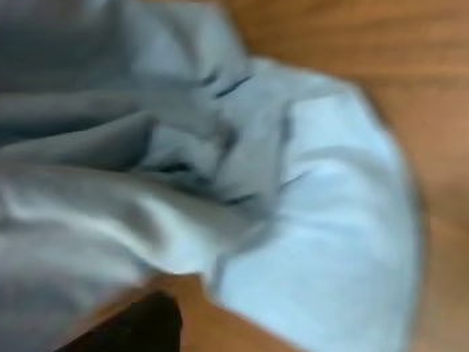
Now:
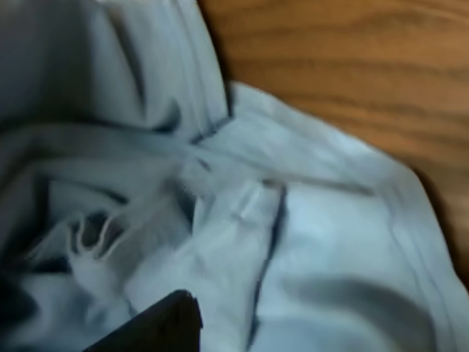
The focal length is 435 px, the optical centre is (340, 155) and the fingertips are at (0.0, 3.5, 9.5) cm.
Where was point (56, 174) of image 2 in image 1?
[157, 119]
